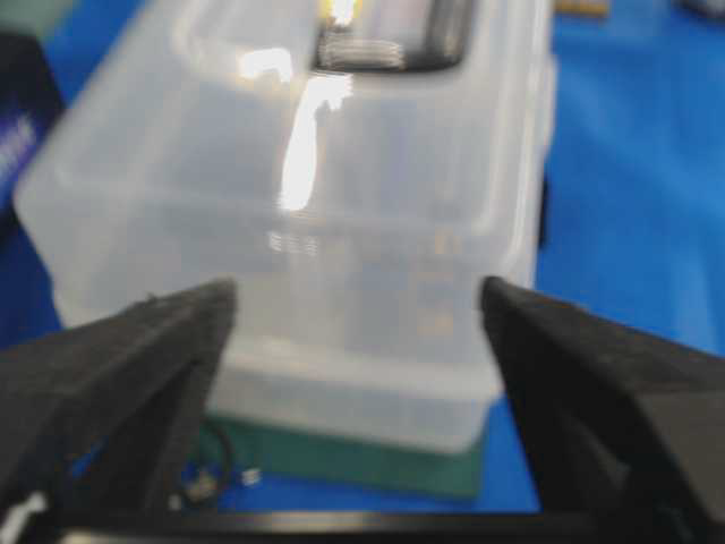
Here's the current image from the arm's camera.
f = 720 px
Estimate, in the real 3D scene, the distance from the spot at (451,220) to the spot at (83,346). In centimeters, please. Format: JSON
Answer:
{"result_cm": 30.8}
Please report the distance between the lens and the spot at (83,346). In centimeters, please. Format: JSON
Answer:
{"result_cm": 11.2}
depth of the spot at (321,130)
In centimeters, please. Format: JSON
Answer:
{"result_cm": 45.4}
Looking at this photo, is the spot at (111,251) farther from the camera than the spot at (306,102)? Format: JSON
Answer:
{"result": false}
